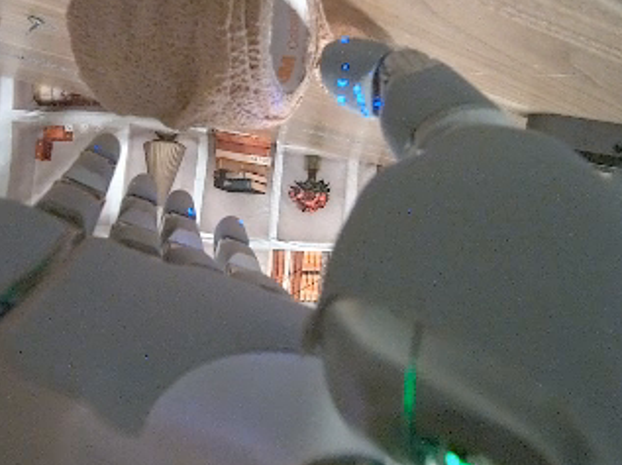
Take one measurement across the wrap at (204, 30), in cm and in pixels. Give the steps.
Physical size ≈ 9.2 cm
Opposite edges: (69, 30), (328, 30)
Apparent size = 328 − 69 = 259 px
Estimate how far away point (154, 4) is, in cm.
13.0
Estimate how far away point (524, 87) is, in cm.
24.9
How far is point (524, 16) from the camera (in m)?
0.166
